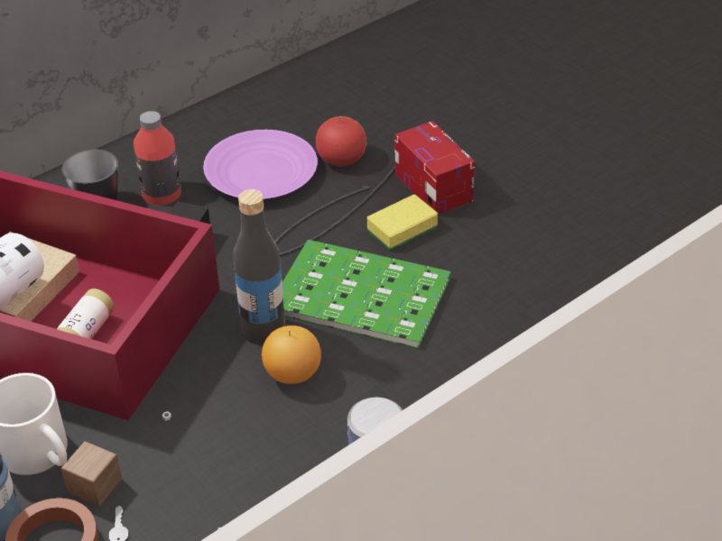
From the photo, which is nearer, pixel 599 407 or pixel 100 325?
pixel 599 407

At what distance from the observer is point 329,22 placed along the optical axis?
2454mm

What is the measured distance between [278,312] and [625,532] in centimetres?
57.2

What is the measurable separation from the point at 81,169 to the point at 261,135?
291 mm

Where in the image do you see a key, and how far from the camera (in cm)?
(119, 527), 154.3 cm

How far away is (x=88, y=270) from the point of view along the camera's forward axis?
1.879m

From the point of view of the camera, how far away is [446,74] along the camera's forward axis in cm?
223.7

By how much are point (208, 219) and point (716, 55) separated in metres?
0.948

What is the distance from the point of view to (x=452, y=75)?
223.5 centimetres

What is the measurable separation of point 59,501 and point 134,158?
2.287ft

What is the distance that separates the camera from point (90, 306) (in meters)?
1.763

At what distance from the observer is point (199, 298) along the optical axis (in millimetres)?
1790

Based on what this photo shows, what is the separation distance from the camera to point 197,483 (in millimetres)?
1593

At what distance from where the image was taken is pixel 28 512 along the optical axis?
1.536 metres

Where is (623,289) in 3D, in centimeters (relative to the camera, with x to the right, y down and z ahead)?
(28.5, 2.1, 143.4)

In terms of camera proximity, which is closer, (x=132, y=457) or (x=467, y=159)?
(x=132, y=457)

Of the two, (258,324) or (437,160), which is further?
(437,160)

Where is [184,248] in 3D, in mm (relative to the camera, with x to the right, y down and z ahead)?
(-232, -29, 1733)
